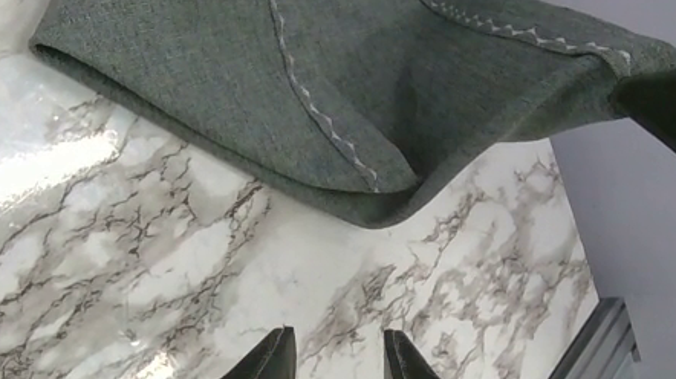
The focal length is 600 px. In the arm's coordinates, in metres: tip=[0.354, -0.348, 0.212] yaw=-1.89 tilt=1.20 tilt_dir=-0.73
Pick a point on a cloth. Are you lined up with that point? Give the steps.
Cloth: pixel (279, 29)
Spot straight below the gripper: (64, 351)
Offset right in the image ≈ 0.104 m
Offset up in the image ≈ 0.196 m
Image right, in the arm's axes = (cos(yaw), sin(yaw)) = (cos(-1.89), sin(-1.89)) = (-0.314, -0.949)
Image up, in the arm's axes = (-sin(yaw), cos(yaw)) = (0.949, -0.314)
Move = offset right × image right + offset up × image up = 0.104 × (-0.314, -0.949) + 0.196 × (0.949, -0.314) = (0.153, -0.160) m
Goal = tip + move = (0.354, -0.348) + (0.153, -0.160) = (0.507, -0.508) m
Distance to move = √(0.153² + (-0.160)²) = 0.221 m
Lined up (within 0.02 m)? 0.221 ≥ 0.02, so no
